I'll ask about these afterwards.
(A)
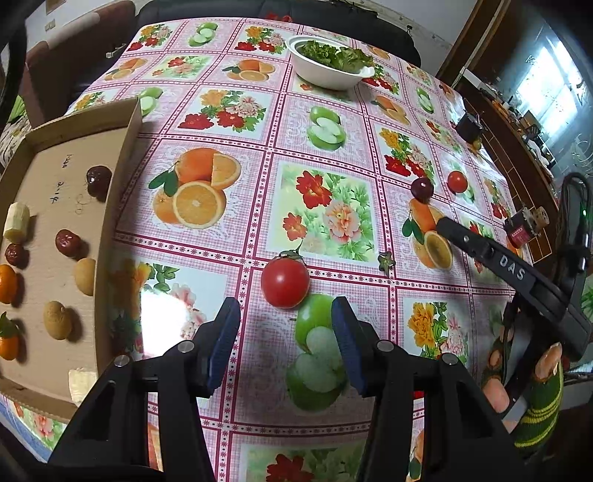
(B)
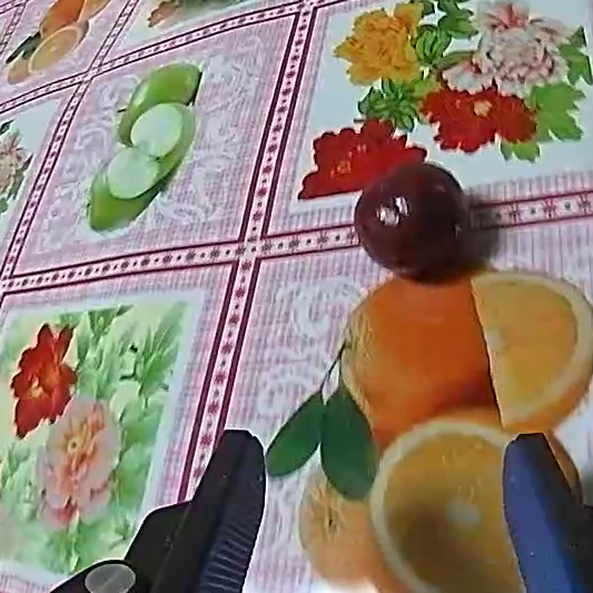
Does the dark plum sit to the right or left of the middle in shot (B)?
right
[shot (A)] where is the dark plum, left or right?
left
